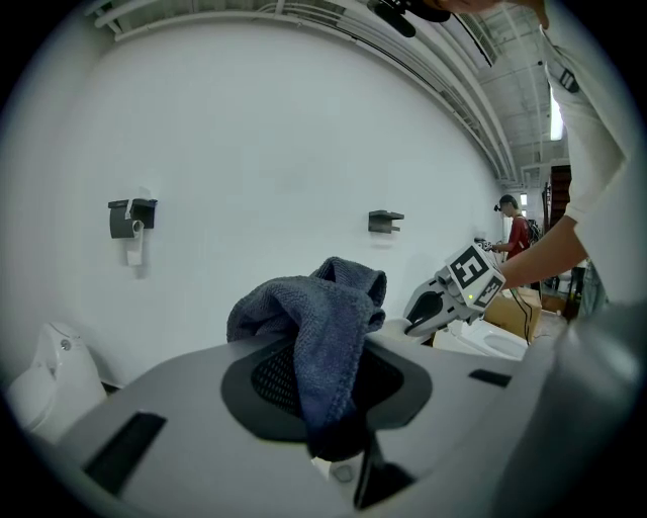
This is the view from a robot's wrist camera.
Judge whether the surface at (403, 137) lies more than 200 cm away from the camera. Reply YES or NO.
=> NO.
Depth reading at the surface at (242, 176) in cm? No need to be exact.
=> 51 cm.
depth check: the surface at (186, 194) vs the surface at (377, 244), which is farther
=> The surface at (377, 244).
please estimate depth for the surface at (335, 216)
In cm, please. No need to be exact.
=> 67 cm.
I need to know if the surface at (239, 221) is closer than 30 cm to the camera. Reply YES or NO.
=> NO.
